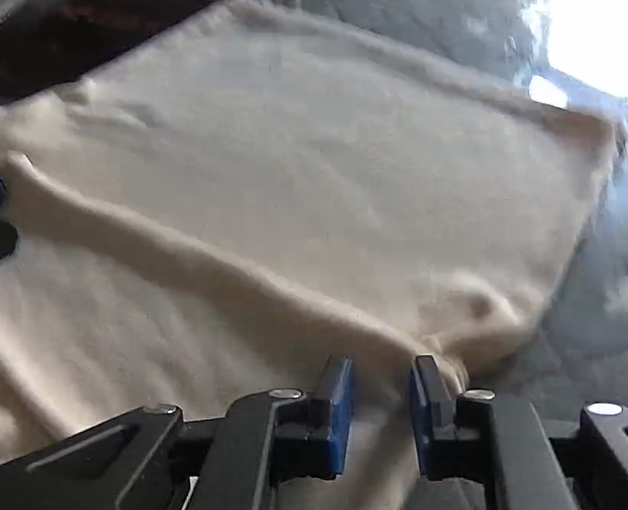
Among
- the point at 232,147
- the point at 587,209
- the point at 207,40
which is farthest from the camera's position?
the point at 207,40

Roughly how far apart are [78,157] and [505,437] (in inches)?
9.62

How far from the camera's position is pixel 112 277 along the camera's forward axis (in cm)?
21.3

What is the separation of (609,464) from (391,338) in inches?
4.36

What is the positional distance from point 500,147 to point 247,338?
0.16m

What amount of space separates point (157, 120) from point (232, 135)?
0.04 metres

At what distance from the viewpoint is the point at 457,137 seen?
0.28 metres

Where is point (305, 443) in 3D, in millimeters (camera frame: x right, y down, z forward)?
(-2, 33, 98)

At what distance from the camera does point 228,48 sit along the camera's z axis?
339 mm

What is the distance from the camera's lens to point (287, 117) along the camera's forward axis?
28.6 centimetres

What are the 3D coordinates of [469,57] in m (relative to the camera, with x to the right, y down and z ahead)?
(0.102, -0.132, 0.356)

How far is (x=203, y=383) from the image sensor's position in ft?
0.59

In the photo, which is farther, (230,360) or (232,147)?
(232,147)

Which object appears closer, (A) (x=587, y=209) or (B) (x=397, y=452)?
(B) (x=397, y=452)

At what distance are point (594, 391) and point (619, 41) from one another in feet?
1.11

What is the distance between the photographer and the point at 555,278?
209 mm

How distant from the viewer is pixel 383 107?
294 millimetres

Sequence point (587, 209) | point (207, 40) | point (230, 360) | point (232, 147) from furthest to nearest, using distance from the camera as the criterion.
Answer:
point (207, 40) → point (232, 147) → point (587, 209) → point (230, 360)

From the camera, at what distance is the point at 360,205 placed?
243 millimetres

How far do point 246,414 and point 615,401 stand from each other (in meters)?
0.15

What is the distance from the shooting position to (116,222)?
222 millimetres

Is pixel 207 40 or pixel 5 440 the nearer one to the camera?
pixel 5 440

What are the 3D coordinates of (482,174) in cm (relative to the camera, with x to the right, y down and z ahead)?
(7.8, -3.8, 25.8)
